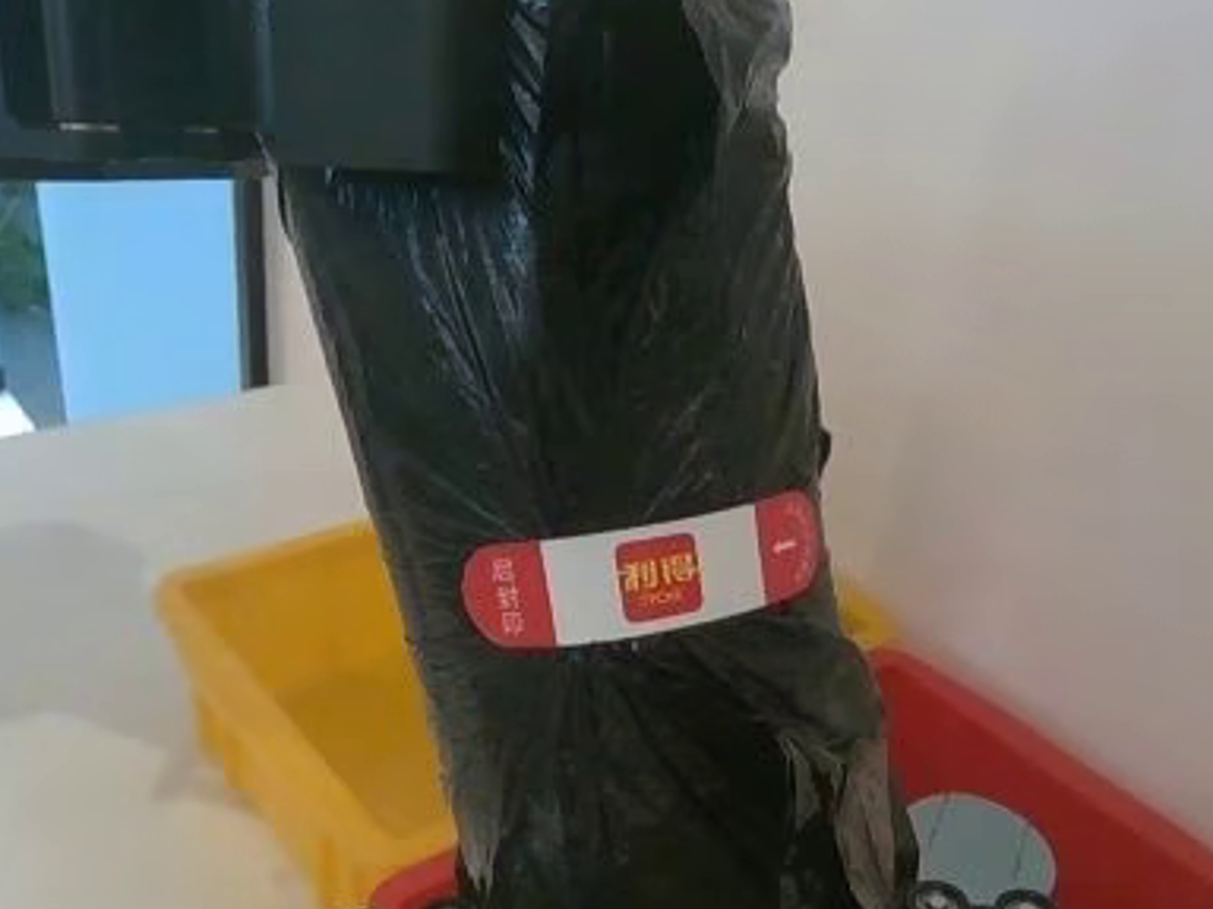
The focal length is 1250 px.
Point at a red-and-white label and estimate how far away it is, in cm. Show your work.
Location: (589, 588)
Opposite edges: (470, 607), (818, 546)
Span in the image = sqrt((818 - 470)**2 + (607 - 546)**2) = 353 px
Physical span ~ 3.5 cm
Distance from the camera = focal length * physical span / span in the image = 1250 * 3.5 / 353 = 12.4 cm
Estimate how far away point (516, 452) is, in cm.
11.4
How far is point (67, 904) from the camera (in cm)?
42.4
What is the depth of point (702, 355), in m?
0.113
